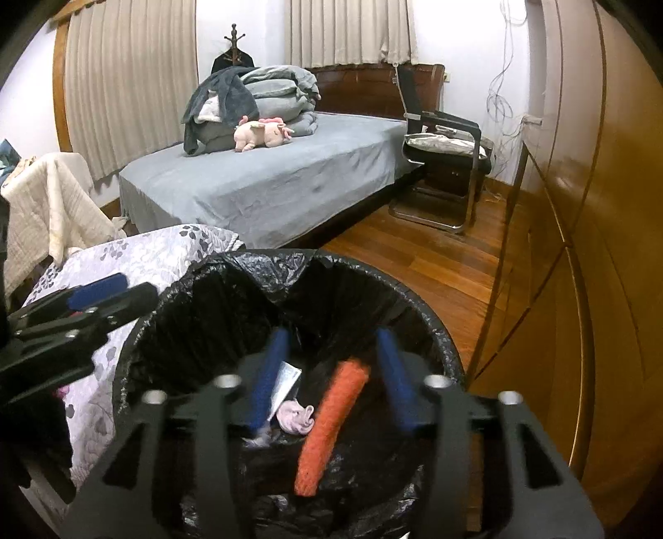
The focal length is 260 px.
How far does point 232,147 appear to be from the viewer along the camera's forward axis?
4.185ft

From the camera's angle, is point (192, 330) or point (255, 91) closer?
point (192, 330)

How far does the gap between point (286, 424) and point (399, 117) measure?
2297mm

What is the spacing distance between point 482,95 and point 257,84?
1683mm

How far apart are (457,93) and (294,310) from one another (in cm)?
221.3

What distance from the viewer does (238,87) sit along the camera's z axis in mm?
1095

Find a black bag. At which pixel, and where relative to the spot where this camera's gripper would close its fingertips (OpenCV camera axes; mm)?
[265, 265], offset (-83, -44, 176)

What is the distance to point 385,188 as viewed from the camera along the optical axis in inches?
58.61

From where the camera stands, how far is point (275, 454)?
24.2 centimetres

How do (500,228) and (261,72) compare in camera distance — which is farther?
(500,228)

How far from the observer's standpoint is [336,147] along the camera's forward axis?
1.093m

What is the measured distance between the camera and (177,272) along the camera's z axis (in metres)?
0.346

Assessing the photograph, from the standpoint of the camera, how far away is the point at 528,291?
407mm

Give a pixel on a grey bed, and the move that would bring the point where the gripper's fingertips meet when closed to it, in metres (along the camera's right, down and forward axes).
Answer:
(269, 183), offset (-0.221, -0.348, 0.709)

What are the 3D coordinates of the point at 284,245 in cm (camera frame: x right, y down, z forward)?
(-18.8, -10.5, 99.1)

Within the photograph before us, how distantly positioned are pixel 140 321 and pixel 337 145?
113.1cm

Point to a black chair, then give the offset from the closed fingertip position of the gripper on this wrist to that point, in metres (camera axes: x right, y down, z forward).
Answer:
[444,158], offset (0.566, -0.615, 0.986)

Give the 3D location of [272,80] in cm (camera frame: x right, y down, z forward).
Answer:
(-34.2, -108.1, 111.0)

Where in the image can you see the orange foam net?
(332, 423)

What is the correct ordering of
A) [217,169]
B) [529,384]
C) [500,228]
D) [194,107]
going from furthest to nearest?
[500,228] → [194,107] → [217,169] → [529,384]

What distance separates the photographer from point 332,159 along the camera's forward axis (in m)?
1.042
